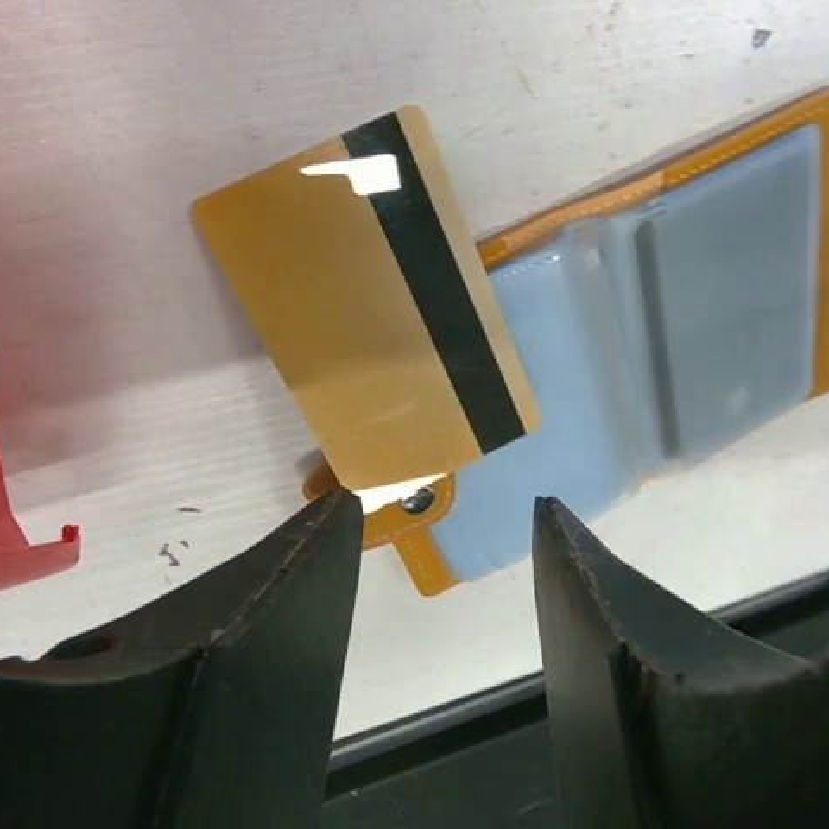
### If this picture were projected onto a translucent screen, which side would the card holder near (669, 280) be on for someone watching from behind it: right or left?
left

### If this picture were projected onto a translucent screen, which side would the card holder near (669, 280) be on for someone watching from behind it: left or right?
left

